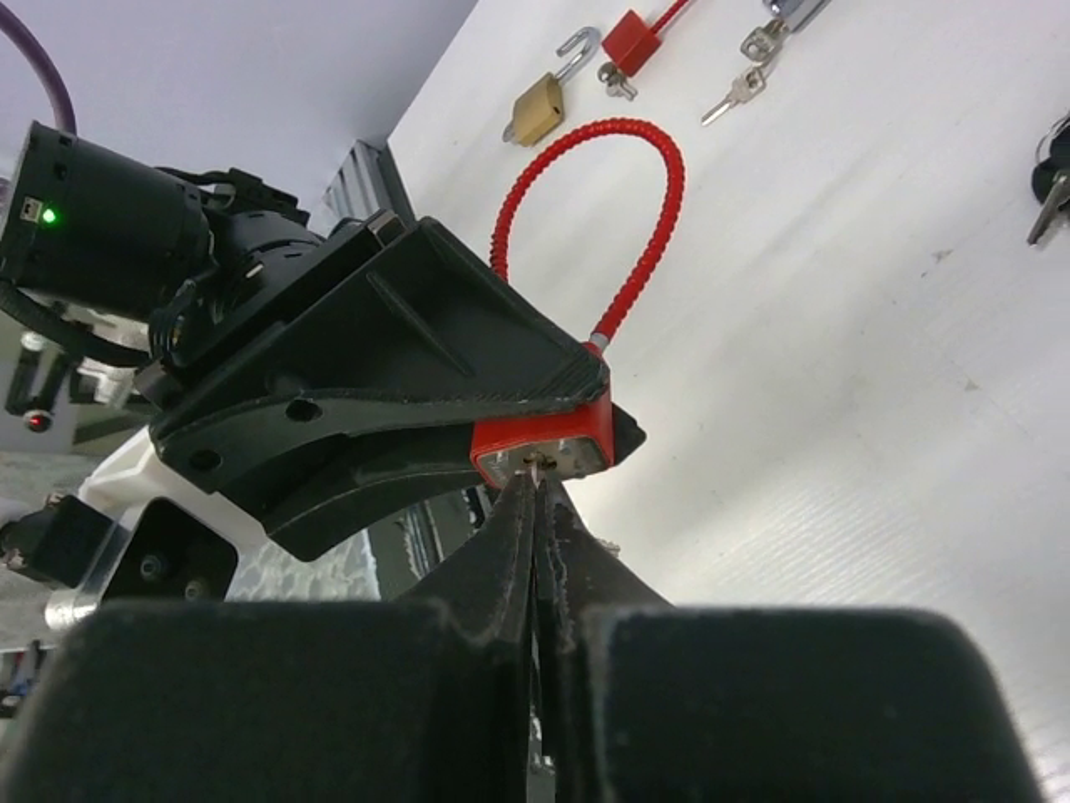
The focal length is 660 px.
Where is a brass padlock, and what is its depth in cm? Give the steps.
Pixel: (540, 107)
Endpoints: (513, 141), (600, 37)
Size in pixels = sqrt((600 - 513)^2 + (141 - 37)^2) = 136 px
Real size ≈ 10.0 cm
Depth = focal length * real size / size in pixels = 660 * 10.0 / 136 = 48.5 cm
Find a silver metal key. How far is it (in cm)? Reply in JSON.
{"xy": [748, 84], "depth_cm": 37.6}
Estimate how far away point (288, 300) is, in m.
0.192
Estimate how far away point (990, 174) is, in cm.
27.4
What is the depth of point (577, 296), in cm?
44.2
